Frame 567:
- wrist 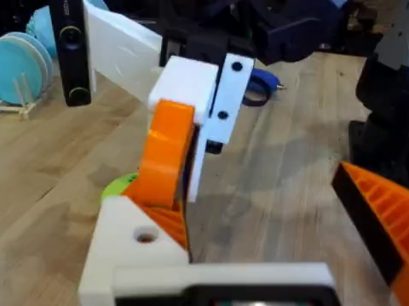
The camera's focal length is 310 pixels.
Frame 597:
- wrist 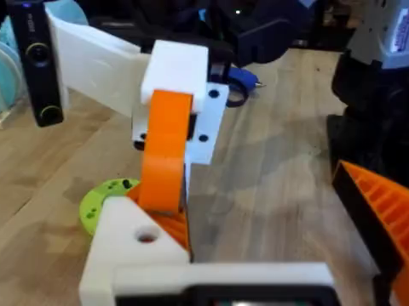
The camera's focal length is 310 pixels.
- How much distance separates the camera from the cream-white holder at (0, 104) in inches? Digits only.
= 21.0
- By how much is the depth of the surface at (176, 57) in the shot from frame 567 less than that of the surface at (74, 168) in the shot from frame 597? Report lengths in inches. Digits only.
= 9.7
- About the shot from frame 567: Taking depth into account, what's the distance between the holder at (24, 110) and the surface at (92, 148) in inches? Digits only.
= 7.0
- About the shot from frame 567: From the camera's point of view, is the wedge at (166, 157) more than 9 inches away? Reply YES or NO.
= NO
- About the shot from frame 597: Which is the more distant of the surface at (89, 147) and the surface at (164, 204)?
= surface at (89, 147)
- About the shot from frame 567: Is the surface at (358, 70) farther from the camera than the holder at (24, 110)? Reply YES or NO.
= YES
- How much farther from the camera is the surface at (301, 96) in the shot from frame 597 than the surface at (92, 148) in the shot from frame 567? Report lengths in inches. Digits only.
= 6.7
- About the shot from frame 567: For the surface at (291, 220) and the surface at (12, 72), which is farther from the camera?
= surface at (12, 72)
